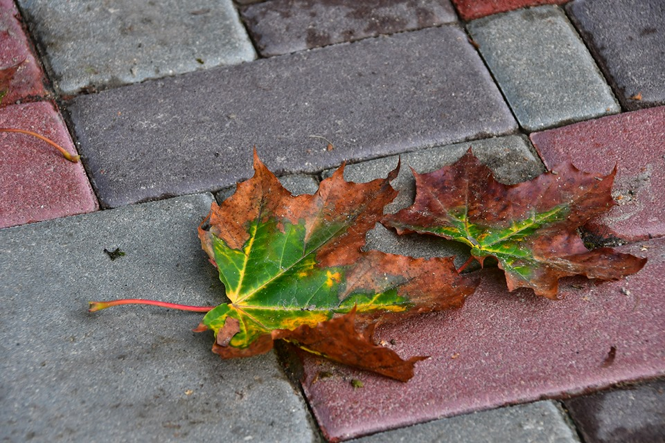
How long do you think the dark gray paving block at <287, 113> is?
(a) 825 mm
(b) 426 mm
(c) 220 mm
c
longest dimension the green maple leaf at <517, 222>
(a) 122 mm
(b) 251 mm
(c) 360 mm
(d) 175 mm
a
depth of the green maple leaf at <517, 222>
(a) 60 mm
(b) 245 mm
(c) 495 mm
(d) 121 mm
c
If I'm looking through this camera, how far away is the maple leaf at <315, 272>?
(a) 1653 mm
(b) 876 mm
(c) 465 mm
(d) 3116 mm
c
Any idea how far the maple leaf at <315, 272> is from the green maple leaf at <517, 222>?
(a) 58 mm
(b) 101 mm
b
